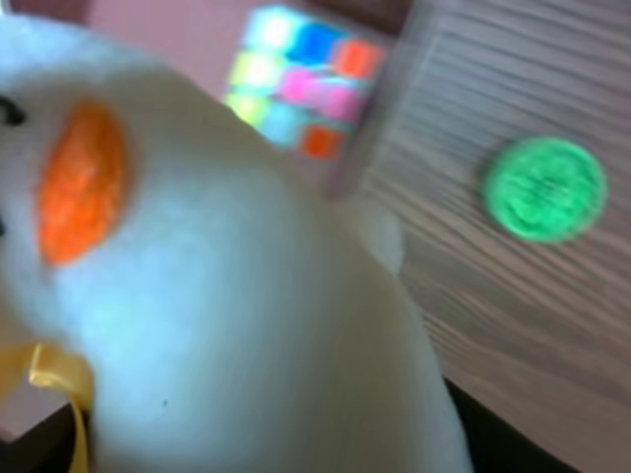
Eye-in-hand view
(1) Which of these two is further from the camera: the surface at column 530, row 394, the surface at column 535, row 42?
1) the surface at column 535, row 42
2) the surface at column 530, row 394
Solution: 2
(2) How far does the surface at column 492, row 118 lie from the point of view of this shot?
1) 0.11 m
2) 0.24 m
Solution: 2
(3) The surface at column 433, row 149 or the surface at column 246, row 90: which one is nearer the camera?
1) the surface at column 246, row 90
2) the surface at column 433, row 149
Solution: 1
(4) Quick check: how far is the surface at column 492, row 118 from the surface at column 535, row 42?
1) 0.01 m
2) 0.03 m
3) 0.04 m
4) 0.02 m
Solution: 3
(5) how far the surface at column 417, row 114 from the surface at column 246, row 90
1) 0.06 m
2) 0.10 m
3) 0.17 m
4) 0.27 m
Solution: 2
